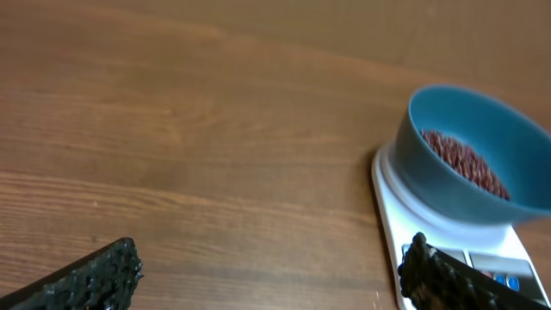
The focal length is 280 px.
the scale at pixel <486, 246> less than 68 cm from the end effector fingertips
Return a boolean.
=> true
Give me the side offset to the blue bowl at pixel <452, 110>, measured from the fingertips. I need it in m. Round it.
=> 0.22 m to the right
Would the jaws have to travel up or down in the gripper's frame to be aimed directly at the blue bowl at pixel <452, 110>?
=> down
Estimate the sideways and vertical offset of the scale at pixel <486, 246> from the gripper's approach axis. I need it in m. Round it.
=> 0.22 m to the right, 0.14 m down
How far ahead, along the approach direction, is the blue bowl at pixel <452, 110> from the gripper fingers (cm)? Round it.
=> 26 cm
